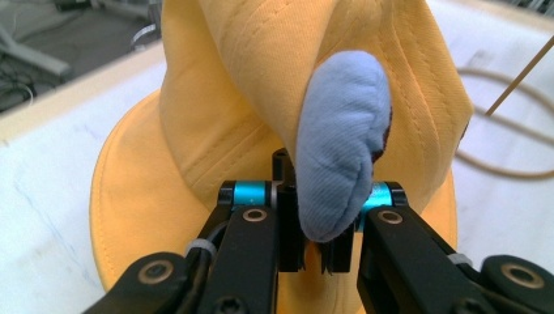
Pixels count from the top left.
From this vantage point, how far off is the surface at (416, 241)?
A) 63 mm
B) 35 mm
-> A
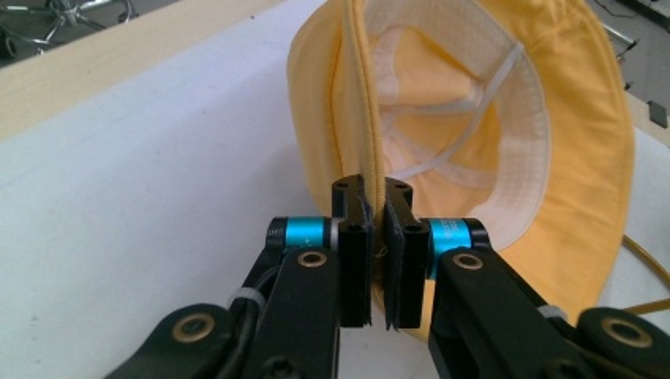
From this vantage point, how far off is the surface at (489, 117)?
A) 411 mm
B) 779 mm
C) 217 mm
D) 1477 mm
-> C
